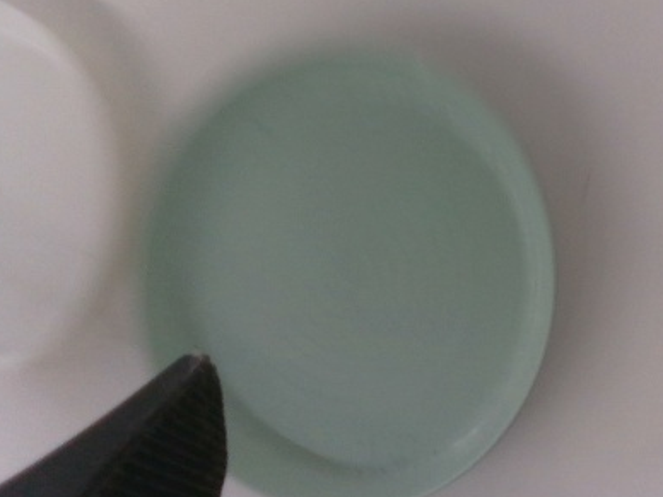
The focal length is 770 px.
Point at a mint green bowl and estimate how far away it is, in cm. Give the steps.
Pixel: (351, 257)
Edge pixels: (146, 281), (552, 281)
Apparent size = 552 - 146 = 406 px
True size ~ 18.0 cm
Distance from the camera = focal length * true size / apparent size = 770 * 18.0 / 406 = 34.1 cm
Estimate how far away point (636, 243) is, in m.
0.297
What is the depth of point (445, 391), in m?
0.310
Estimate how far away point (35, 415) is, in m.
0.374
